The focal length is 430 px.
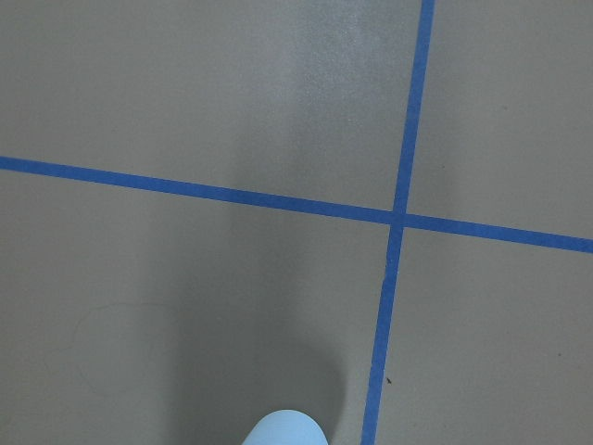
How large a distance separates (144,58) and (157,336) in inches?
8.51

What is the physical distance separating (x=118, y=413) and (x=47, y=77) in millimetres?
267

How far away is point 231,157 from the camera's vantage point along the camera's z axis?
329 millimetres

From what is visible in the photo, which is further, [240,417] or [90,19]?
[90,19]

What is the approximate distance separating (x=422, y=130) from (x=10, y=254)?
1.087 ft

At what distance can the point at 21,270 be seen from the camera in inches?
12.98

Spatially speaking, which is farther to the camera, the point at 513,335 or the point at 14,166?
the point at 14,166

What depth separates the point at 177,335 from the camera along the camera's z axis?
1.059 ft

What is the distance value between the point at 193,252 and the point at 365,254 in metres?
0.13

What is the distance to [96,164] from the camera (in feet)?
1.09

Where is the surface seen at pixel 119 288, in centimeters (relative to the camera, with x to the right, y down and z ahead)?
(-13.6, 5.2, 32.6)

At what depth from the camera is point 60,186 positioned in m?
0.33

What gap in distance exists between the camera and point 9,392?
32.5cm

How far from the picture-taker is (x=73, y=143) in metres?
0.33

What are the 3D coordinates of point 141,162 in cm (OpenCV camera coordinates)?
(-12.0, -4.5, 33.1)

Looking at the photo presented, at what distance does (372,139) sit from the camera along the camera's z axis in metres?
0.33

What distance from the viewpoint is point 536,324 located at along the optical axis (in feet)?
1.03

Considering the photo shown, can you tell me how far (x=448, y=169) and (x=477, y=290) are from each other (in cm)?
9.3

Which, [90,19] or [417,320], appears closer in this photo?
[417,320]

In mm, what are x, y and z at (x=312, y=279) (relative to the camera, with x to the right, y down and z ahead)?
(12, 44, 322)

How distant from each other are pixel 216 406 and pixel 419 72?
0.970 feet
